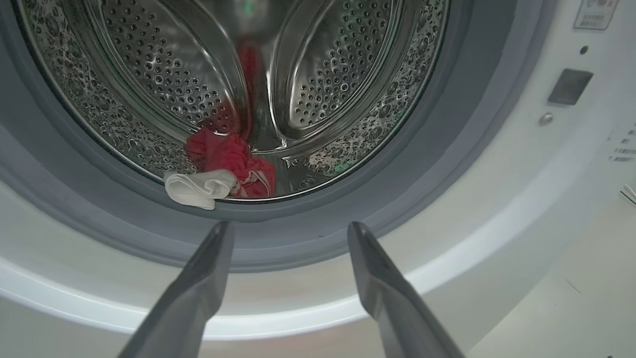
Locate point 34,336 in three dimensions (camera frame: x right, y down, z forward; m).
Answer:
(-0.220, 0.123, 0.192)

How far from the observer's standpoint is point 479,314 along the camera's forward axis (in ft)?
0.944

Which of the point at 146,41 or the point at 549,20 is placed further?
the point at 146,41

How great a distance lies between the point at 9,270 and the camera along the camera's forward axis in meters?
0.164

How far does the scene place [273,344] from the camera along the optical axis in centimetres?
25.4

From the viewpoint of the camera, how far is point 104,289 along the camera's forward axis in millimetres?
198

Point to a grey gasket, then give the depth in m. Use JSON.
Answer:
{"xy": [331, 211], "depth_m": 0.222}

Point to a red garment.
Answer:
(229, 156)

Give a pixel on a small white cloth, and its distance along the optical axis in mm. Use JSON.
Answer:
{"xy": [200, 188], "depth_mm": 234}

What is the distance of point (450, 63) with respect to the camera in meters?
0.170

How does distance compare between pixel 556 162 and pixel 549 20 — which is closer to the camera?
pixel 549 20

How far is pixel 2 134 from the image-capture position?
0.404 feet

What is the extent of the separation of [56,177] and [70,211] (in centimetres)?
2.3

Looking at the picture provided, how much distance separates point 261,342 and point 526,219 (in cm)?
23.3

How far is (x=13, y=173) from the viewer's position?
0.436ft

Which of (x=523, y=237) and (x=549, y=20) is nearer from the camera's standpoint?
(x=549, y=20)

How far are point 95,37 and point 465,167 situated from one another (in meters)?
0.457

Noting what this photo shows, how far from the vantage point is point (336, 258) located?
0.223 meters

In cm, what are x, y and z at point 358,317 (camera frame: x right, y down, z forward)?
(3.5, 12.2, 25.0)

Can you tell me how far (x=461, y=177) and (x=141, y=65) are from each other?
0.454m
